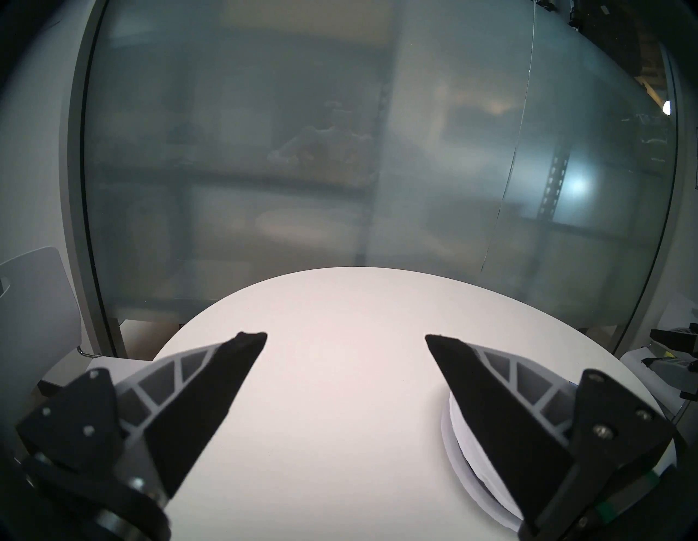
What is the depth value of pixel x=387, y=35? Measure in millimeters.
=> 641mm
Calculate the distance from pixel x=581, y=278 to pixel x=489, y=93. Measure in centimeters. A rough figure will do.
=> 94cm
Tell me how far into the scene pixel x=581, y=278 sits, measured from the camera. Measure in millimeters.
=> 1084mm
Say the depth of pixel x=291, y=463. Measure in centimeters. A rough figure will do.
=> 25cm
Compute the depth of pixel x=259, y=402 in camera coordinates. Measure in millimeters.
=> 315mm
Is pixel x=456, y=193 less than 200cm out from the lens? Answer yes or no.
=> Yes
